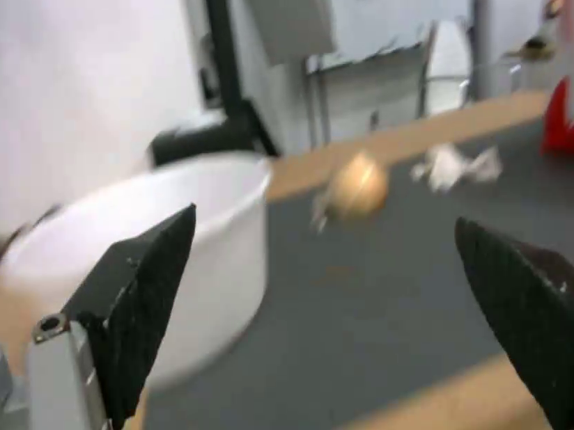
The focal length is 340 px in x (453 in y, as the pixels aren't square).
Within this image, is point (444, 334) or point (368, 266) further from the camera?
point (368, 266)

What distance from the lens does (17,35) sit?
0.662 m

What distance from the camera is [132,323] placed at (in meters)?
0.084

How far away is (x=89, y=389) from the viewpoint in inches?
2.76

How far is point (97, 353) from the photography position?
0.074 meters

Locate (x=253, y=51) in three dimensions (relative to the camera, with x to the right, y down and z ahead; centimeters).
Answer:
(-27.3, -102.6, 286.5)

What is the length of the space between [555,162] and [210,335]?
20.21 inches

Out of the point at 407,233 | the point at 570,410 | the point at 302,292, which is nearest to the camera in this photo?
the point at 570,410

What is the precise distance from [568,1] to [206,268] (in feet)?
1.710

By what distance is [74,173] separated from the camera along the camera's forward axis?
2.416ft

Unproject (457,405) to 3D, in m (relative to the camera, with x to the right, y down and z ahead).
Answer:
(0.108, 0.091, 0.208)

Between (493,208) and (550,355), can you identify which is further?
(493,208)

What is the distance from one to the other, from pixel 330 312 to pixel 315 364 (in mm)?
54

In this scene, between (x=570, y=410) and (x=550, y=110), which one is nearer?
(x=570, y=410)

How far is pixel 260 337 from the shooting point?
29.4 centimetres

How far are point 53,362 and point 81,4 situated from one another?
2.546 ft

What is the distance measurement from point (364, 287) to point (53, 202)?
28.15 inches

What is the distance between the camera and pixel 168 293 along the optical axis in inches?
4.16

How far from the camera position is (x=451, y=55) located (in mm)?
2564

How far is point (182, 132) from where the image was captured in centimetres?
69.2

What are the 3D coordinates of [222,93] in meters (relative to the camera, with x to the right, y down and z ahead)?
(-0.167, -0.239, 0.897)

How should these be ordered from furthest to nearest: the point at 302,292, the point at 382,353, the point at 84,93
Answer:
1. the point at 84,93
2. the point at 302,292
3. the point at 382,353

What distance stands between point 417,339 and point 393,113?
3.324 meters
